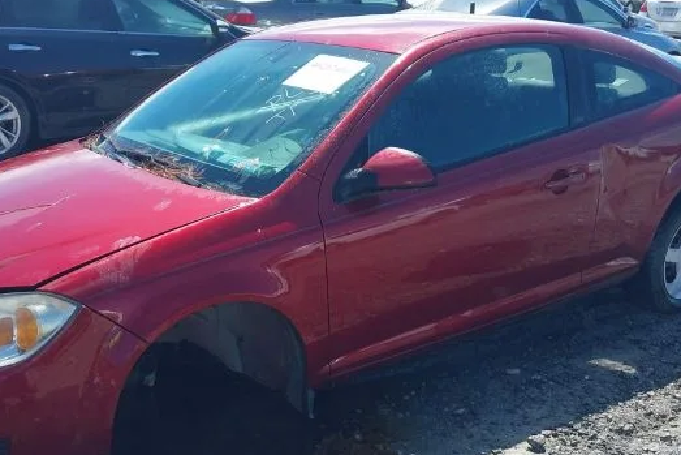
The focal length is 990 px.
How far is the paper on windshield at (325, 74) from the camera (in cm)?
420.3
